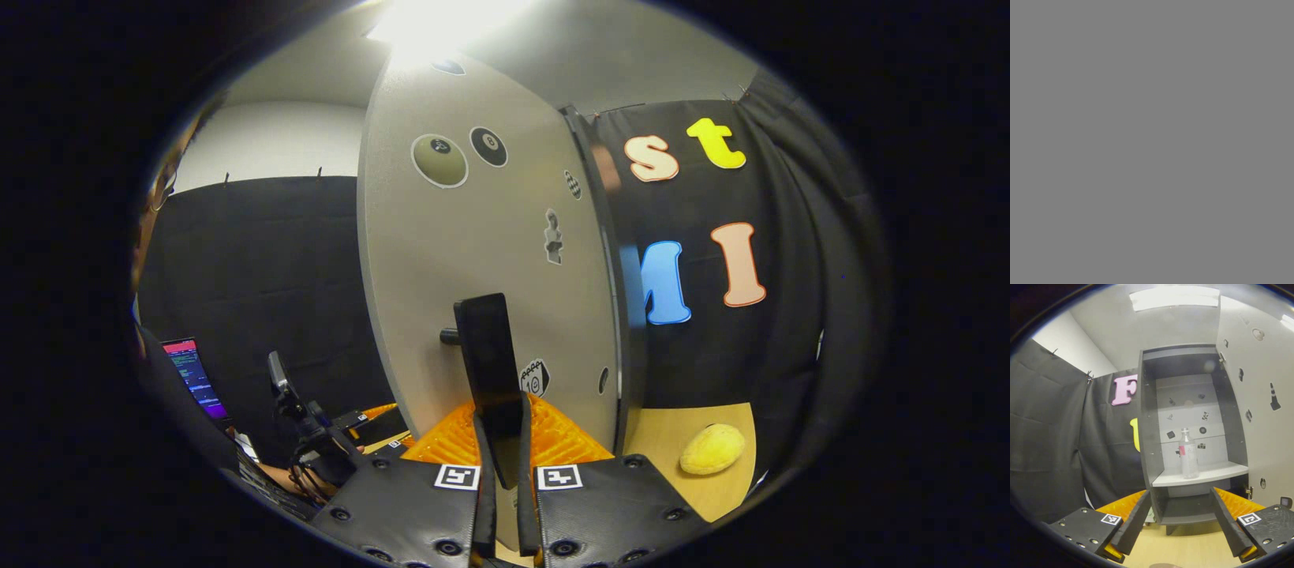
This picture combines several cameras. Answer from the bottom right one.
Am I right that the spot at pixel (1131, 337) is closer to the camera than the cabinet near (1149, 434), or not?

nope

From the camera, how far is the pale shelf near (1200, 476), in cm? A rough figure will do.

roughly 41 cm

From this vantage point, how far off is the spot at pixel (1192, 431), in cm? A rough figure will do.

roughly 65 cm

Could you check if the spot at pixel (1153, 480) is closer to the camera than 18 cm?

nope

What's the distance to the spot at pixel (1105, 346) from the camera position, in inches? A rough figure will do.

roughly 74 in

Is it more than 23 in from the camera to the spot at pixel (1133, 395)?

yep

